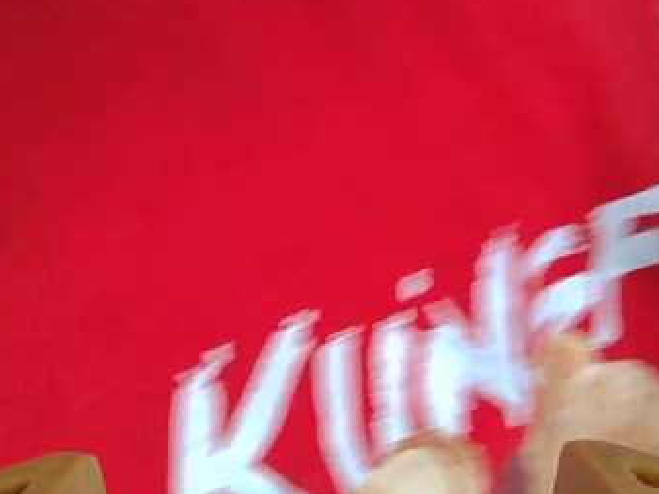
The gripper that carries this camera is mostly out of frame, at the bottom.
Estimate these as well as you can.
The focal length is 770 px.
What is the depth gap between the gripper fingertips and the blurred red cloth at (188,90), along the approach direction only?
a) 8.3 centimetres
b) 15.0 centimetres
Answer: a) 8.3 centimetres
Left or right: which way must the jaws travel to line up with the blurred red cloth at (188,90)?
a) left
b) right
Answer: a) left
